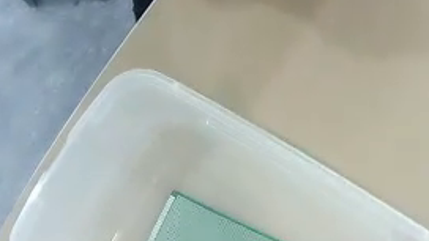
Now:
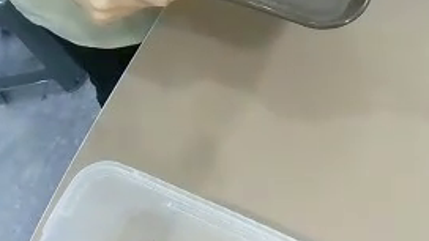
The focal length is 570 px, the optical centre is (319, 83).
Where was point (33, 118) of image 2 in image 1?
[63, 24]
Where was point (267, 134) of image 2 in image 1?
[314, 61]
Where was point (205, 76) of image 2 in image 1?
out of view
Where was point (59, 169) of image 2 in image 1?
[83, 77]
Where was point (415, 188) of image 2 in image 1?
out of view
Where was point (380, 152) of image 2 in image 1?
out of view
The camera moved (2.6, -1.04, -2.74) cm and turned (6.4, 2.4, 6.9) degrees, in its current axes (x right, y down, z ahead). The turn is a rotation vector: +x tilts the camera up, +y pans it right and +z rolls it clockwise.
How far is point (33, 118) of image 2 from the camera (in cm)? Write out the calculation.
In image 1: (63, 24)
Lens distortion: too large to triangulate
Depth by eye ≈ 150.1 cm
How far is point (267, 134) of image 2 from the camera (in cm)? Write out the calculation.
In image 1: (314, 61)
Lens distortion: small
Corrected for the turn = (314, 61) rotated by (-6.4, -2.4, -6.9) degrees = (291, 127)
Shift in x = 291 - 267 = 24 px
Pixels from centre = 291 - 319 = -28 px
Depth = (focal length × move right - pixels from centre × move ahead) / shift = (570 × 2.6 - (-28) × (-2.74)) / 24 = (1482 - 76.72) / 24 = 1405.28 / 24 = 58.6 cm
